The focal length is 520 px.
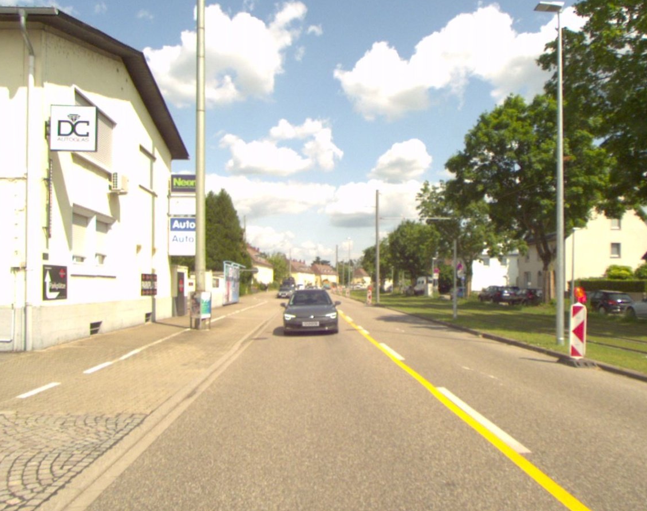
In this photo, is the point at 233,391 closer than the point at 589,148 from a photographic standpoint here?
Yes

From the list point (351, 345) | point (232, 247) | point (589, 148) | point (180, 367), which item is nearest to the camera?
point (180, 367)

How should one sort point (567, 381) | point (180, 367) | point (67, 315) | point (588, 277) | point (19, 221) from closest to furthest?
point (567, 381) < point (180, 367) < point (19, 221) < point (67, 315) < point (588, 277)

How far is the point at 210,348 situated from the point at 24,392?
5782 millimetres

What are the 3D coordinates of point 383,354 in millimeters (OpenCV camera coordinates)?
(1369, 2313, 11928)

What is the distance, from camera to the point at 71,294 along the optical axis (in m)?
12.9

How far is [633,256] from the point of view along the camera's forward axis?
54.4 m

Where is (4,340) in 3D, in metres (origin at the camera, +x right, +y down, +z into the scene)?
(-6.91, 1.86, 11.13)

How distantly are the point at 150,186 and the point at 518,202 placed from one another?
27786mm

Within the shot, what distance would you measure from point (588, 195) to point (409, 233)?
33509mm

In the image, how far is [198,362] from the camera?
1122 cm

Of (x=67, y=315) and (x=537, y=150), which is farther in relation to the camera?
(x=537, y=150)

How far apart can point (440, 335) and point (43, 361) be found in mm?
11438

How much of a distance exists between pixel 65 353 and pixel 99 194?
498 centimetres

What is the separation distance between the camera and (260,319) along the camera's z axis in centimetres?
2477

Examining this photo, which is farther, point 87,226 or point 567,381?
point 87,226

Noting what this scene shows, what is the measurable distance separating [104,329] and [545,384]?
463 inches

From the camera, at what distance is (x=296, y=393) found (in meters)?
8.01

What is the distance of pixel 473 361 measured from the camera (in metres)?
11.1

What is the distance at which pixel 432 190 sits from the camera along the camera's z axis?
5113cm

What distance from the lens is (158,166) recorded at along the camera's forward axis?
2046 cm

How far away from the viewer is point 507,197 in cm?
3532

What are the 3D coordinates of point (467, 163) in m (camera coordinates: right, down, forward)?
(9.32, -5.84, 34.40)
